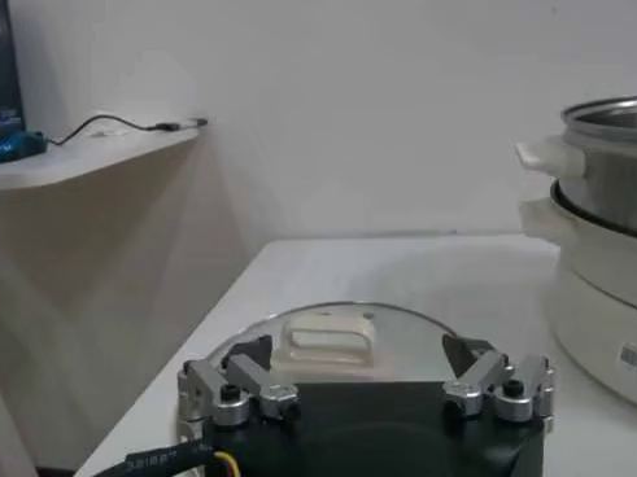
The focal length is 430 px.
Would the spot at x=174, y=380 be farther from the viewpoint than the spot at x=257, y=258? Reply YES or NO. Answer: NO
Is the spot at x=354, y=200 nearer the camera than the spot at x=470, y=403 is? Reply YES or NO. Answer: NO
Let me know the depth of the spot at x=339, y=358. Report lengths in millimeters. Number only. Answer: 385
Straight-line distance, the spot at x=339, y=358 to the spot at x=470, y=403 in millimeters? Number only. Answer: 236
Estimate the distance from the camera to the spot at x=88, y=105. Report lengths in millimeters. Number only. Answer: 774
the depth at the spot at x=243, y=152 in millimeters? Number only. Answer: 746
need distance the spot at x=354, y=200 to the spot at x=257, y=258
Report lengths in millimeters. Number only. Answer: 192
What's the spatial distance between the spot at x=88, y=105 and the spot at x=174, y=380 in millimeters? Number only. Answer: 572
